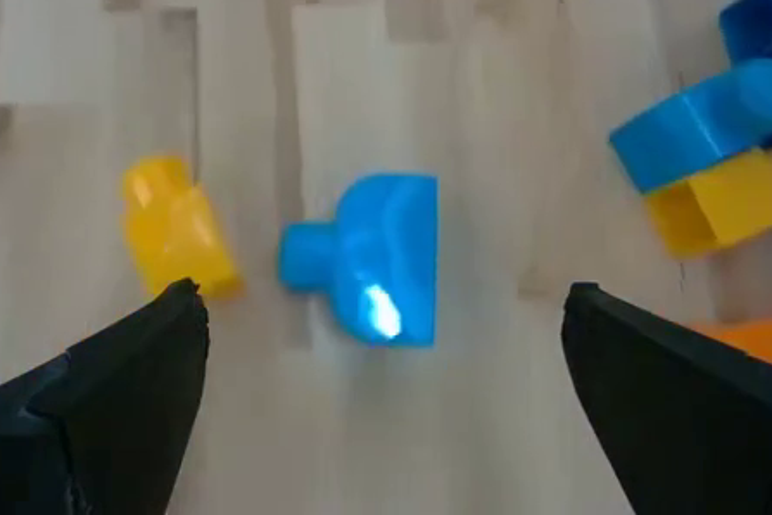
To get to the small blue block at 361,258, must the yellow block at 738,197 move right or left in the picture?
[a] right
[b] left
=> b
Does a forward move of 7cm leave the gripper's fingertips short of the yellow block at 738,197?
[a] Yes
[b] No
=> a
